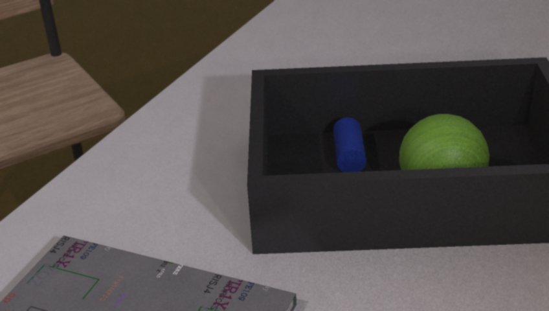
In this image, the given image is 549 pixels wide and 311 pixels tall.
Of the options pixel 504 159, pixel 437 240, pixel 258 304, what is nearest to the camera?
pixel 258 304

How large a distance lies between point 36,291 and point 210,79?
39.1 centimetres

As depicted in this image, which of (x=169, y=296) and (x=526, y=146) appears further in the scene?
(x=526, y=146)

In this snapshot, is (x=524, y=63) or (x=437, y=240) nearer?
(x=437, y=240)

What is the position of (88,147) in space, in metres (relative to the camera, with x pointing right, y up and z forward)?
(-0.591, 0.026, 2.608)

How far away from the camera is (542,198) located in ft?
2.248

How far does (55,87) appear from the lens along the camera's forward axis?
1.985 meters

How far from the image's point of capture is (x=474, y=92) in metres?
0.843

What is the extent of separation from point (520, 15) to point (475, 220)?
486mm

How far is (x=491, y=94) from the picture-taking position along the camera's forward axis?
0.845 metres

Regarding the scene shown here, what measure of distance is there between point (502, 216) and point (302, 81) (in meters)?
0.250

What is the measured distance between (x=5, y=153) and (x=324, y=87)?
1.108 metres

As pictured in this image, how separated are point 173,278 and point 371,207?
175mm

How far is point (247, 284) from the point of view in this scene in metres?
0.668

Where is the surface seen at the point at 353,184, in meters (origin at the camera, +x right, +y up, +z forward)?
(0.065, -0.024, 0.677)

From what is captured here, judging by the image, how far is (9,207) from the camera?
2.363 m

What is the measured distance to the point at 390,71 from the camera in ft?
2.721

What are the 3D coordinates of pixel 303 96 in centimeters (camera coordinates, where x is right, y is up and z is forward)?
(3.0, 6.1, 84.5)

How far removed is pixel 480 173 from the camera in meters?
0.675

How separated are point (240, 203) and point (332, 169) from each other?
0.101 metres

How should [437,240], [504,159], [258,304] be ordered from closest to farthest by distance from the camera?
1. [258,304]
2. [437,240]
3. [504,159]

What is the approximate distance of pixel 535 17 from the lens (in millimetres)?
1084
